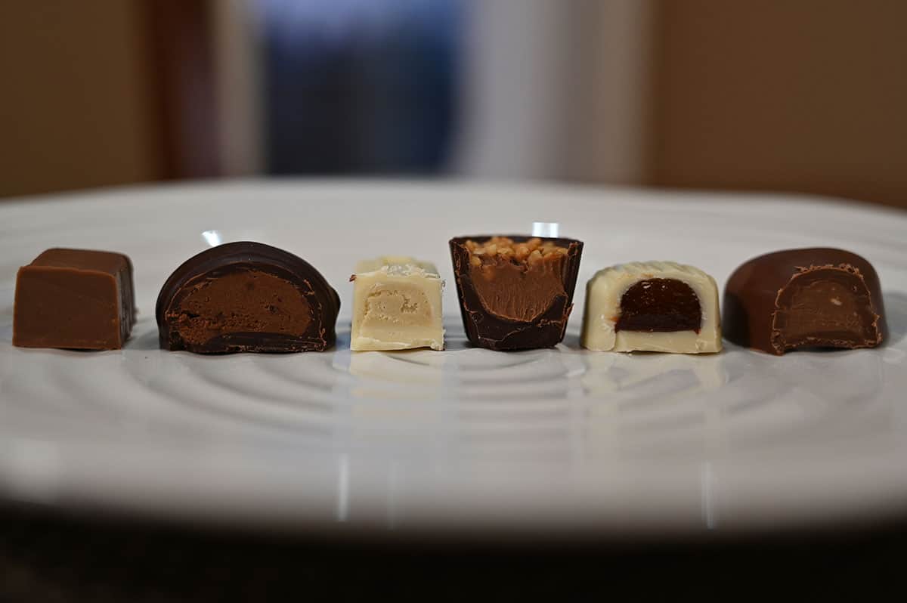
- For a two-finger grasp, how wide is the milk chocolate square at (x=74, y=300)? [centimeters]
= 2.1
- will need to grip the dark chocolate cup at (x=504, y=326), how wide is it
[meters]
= 0.021
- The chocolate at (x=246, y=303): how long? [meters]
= 0.032
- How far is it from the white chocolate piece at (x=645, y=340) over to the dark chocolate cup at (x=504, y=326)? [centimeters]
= 2.5
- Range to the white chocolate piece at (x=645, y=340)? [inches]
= 9.6
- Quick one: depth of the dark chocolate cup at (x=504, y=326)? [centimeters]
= 24.3
